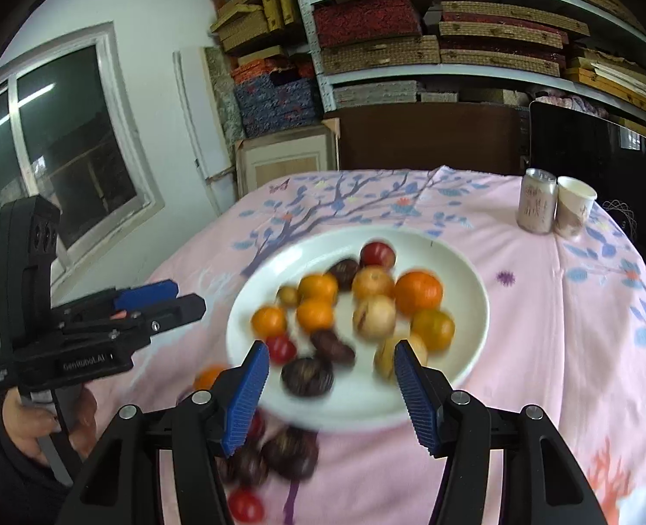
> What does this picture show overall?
A gripper with blue-padded fingers faces a plate of assorted fruit on a table with a patterned pink cloth, while a second gripper is held at the left and shelves of cases stand behind.
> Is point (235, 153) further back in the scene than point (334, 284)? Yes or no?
yes
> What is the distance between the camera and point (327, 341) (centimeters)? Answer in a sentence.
Point (327, 341) appears at a camera distance of 20.4cm.
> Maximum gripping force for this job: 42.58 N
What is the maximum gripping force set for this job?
The maximum gripping force is 42.58 N.
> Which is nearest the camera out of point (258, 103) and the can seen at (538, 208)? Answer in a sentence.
Comparing point (258, 103) with the can seen at (538, 208), the nearer to the camera is the can seen at (538, 208).
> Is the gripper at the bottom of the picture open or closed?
The gripper is open.
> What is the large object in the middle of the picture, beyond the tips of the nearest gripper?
It is a round, pale plate holding assorted fruit.
